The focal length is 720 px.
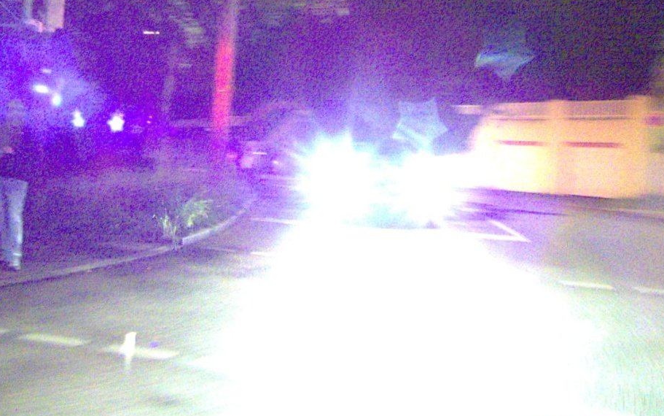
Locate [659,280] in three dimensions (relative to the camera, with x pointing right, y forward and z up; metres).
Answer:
(3.50, 8.77, -0.72)

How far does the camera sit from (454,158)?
114 feet

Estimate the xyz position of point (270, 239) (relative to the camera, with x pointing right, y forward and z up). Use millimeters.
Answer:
(-872, 10069, -423)

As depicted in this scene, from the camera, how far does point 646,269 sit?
9.35 metres

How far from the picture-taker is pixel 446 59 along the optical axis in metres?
36.8

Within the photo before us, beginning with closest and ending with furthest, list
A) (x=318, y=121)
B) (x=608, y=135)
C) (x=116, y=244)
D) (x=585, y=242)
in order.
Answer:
1. (x=116, y=244)
2. (x=585, y=242)
3. (x=608, y=135)
4. (x=318, y=121)

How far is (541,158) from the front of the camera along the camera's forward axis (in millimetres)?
31760

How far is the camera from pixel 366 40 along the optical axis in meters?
37.4

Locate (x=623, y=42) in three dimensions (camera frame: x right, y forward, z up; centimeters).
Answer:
(1140, 3078, 641)

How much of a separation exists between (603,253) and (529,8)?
1054 inches

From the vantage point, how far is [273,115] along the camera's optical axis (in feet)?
158

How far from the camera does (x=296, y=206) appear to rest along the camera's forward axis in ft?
46.7

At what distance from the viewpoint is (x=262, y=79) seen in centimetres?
4964

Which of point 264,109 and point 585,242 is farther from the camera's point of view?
point 264,109

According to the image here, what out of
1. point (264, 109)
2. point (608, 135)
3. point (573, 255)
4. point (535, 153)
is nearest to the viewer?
point (573, 255)

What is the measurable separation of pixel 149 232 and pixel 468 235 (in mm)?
4908

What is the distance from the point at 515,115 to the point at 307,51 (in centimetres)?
1280

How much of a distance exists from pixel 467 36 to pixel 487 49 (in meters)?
3.52

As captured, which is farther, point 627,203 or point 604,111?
point 604,111

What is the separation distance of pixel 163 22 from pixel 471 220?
28.3ft

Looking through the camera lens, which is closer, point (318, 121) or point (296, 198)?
point (296, 198)

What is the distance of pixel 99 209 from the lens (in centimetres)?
1015

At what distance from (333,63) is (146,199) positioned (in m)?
28.8
